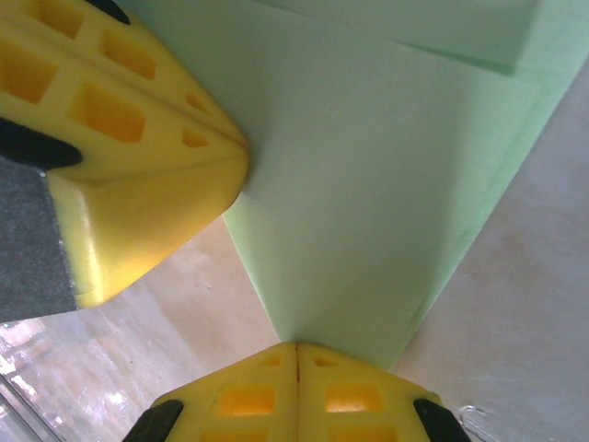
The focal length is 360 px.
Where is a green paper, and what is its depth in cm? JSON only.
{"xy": [389, 146], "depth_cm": 6.4}
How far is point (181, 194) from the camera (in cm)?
6.2
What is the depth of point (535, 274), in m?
0.059
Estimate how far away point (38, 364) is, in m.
0.202
